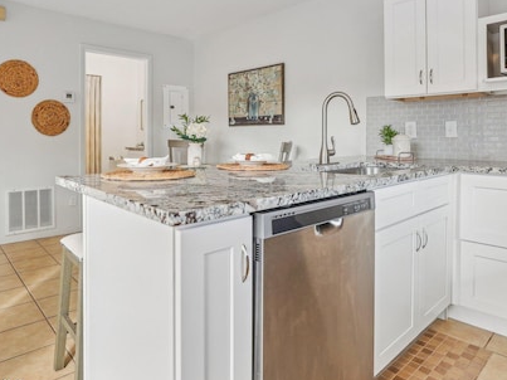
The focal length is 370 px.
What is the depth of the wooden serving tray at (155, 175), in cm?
142.3
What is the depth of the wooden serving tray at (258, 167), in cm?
180.4
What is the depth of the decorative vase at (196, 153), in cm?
248.4
